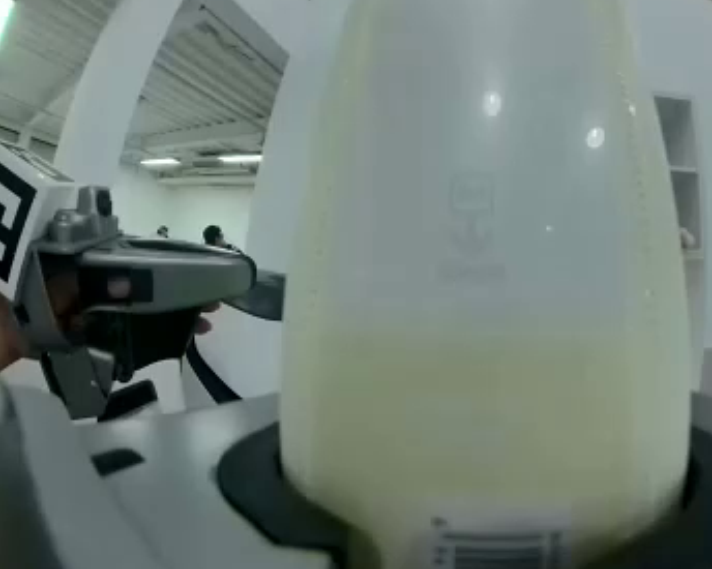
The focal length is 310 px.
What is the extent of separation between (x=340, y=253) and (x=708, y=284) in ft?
4.654

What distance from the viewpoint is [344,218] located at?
69mm

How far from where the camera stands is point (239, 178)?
3.978 meters

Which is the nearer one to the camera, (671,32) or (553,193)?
(553,193)

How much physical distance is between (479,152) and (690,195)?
3.953ft

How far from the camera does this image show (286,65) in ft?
5.865

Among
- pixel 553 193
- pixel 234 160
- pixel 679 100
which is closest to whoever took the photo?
pixel 553 193

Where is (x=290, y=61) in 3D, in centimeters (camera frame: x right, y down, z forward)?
(-48.8, -130.5, 168.9)

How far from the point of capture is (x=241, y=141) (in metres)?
3.405

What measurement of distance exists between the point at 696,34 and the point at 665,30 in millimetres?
183

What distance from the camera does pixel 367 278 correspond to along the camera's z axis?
0.222ft

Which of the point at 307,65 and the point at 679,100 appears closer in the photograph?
the point at 679,100

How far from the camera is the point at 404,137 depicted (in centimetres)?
6.6

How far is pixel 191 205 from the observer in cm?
455.1

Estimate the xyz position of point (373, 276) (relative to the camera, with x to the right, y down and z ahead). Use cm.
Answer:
(0.4, -0.2, 6.7)

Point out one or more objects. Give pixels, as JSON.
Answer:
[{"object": "bottle", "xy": [483, 259]}]

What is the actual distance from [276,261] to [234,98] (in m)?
1.904

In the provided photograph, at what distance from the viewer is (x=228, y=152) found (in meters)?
3.803
